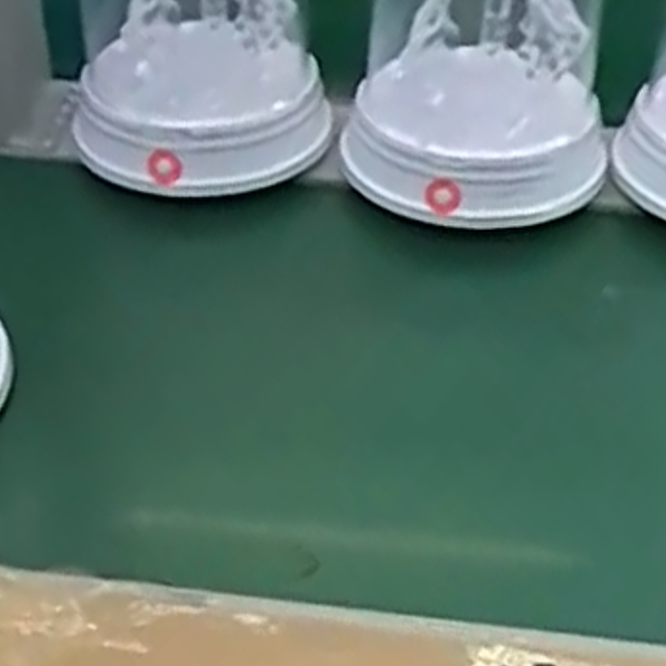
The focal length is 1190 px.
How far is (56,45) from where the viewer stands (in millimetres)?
732

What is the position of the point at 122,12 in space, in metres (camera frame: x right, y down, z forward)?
(-0.123, -0.188, 0.701)

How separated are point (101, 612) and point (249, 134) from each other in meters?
0.308

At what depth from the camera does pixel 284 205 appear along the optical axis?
70.0cm

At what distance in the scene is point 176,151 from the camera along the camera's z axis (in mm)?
656

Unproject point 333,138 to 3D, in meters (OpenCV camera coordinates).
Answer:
(0.000, -0.115, 0.705)

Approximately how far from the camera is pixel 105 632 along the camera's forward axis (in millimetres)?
456

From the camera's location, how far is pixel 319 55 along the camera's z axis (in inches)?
27.13

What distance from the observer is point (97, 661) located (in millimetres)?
446

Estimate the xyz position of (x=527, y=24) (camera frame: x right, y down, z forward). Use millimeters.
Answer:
(110, -174, 678)

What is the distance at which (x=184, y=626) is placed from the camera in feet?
1.525

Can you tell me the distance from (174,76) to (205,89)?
0.77 inches

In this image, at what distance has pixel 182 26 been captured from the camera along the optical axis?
0.721 metres

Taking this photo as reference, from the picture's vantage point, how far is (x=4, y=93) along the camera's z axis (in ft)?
2.451
